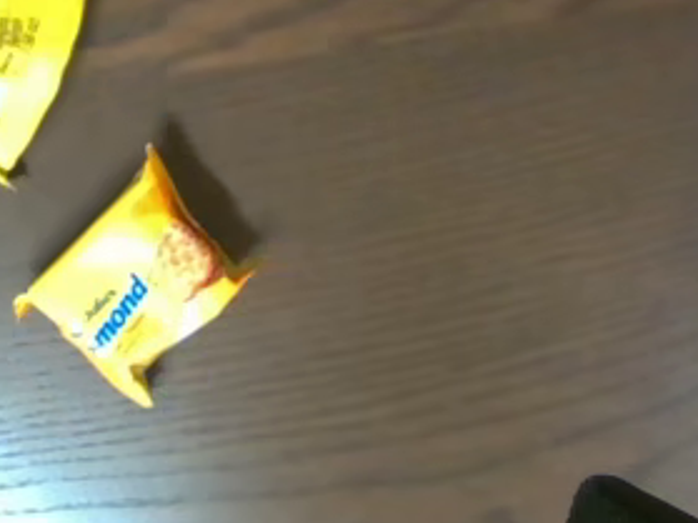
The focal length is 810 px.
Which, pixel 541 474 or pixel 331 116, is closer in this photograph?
pixel 331 116

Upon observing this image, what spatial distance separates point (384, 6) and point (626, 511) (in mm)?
243

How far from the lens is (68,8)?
260 mm

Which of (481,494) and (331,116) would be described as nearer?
(331,116)

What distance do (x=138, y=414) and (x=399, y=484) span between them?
0.10 m

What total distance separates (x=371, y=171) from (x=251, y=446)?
113mm

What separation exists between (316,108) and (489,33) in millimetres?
68

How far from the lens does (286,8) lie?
29.6 centimetres

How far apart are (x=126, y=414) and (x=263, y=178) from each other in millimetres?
103

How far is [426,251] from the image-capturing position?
12.48 inches

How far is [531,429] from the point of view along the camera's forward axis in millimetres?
334

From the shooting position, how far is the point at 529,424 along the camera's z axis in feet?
1.09

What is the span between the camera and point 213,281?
0.28 metres

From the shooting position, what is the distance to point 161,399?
30.3 centimetres

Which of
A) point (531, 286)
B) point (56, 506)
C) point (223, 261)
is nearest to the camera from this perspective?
point (223, 261)

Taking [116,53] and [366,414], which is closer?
[116,53]

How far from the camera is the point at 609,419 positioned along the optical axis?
1.114 feet

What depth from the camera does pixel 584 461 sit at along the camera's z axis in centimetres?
34.0

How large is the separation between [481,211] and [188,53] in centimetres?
12.3

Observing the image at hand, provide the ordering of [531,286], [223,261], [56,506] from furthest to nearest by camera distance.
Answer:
[531,286] > [56,506] > [223,261]

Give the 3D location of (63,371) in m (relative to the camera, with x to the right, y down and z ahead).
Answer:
(-0.107, 0.042, 0.294)

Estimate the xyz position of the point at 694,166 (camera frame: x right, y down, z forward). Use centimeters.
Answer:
(12.4, -3.5, 33.4)

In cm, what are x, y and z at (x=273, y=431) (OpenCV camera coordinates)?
(-2.9, 6.5, 31.3)
